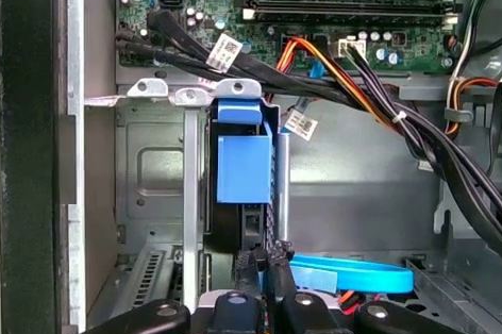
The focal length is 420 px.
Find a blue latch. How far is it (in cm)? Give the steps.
Location: (246, 155)
Endpoints: (244, 202), (245, 100)
Apparent size = √((245 − 244)² + (202 − 100)²) = 102 px
True size ≈ 3.9 cm
Distance from the camera = focal length × true size / apparent size = 420 × 3.9 / 102 = 16.1 cm
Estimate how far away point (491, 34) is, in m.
0.319
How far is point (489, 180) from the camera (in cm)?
23.0
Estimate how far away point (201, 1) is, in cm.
29.7
